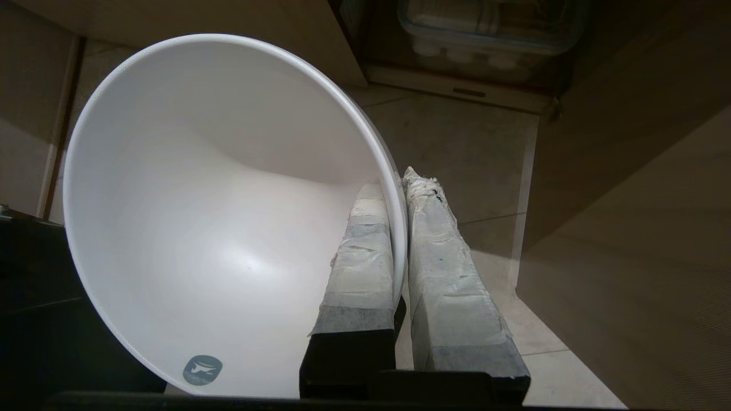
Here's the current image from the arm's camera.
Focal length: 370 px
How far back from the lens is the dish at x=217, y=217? 16.3 cm.
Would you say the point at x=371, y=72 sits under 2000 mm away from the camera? Yes.
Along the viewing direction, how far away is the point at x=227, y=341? 14.6 cm.
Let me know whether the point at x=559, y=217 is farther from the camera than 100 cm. No.
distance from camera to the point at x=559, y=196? 63.8 cm.
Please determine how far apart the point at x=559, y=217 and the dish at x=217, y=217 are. 60.8 cm.
